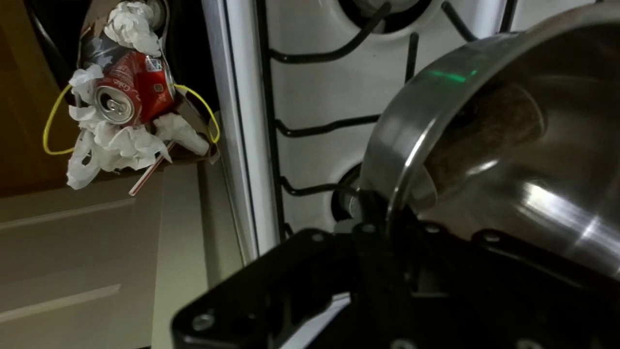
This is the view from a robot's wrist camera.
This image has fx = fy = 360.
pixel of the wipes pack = Wipes pack not found.
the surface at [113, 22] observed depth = 454 millimetres.
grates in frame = True.
